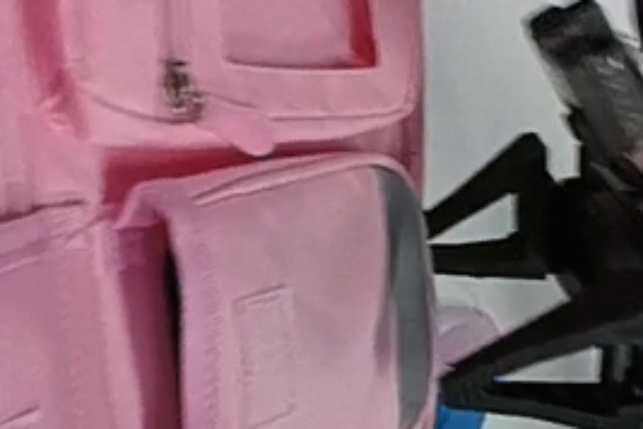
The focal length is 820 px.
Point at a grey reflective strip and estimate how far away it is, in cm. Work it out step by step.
Location: (410, 290)
Endpoints: (400, 177), (416, 420)
Apparent span = sqrt((416 - 400)^2 + (420 - 177)^2) = 244 px
Real span ≈ 9.6 cm
Distance = focal length * real span / apparent span = 820 * 9.6 / 244 = 32.3 cm
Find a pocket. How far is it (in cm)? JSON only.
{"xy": [232, 1], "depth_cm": 24.3}
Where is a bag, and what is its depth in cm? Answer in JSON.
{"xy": [61, 394], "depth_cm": 19.5}
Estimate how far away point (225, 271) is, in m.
0.22
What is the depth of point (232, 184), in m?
0.23
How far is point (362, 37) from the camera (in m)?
0.29
